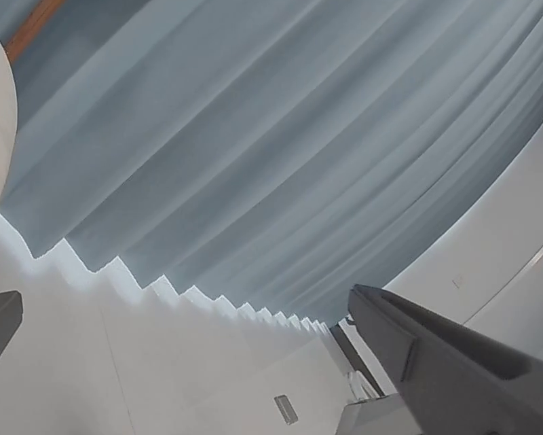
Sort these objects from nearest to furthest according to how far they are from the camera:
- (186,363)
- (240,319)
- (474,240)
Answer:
(186,363)
(240,319)
(474,240)

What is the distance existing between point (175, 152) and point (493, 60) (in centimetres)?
133.2

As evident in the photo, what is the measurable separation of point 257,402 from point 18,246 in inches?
37.93

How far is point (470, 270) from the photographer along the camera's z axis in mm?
2632

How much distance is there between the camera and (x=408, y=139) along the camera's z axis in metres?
1.297

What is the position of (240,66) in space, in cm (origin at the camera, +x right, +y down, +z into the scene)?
(-4.9, -27.4, 60.8)

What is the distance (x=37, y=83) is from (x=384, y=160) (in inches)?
45.89

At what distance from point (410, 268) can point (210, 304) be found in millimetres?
1874

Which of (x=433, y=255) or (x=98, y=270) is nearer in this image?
(x=98, y=270)

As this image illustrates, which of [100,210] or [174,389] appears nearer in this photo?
[100,210]

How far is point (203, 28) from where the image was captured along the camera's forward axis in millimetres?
579

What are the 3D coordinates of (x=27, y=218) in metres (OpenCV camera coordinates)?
(-0.530, 0.028, 0.668)

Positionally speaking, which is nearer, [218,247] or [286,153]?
[286,153]

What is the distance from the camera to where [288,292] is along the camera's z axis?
1.814m

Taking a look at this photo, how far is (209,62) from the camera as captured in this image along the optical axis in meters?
0.600

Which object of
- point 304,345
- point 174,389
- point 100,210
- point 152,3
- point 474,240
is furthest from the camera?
point 474,240

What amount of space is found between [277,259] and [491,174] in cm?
181.7

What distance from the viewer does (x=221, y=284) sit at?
1.375 m

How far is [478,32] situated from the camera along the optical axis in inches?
41.55

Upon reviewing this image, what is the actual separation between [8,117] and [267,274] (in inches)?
52.10

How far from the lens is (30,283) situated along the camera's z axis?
68.1 cm

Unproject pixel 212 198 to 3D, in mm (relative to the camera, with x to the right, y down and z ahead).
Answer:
(-159, -48, 960)

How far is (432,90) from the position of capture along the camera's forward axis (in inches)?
44.02
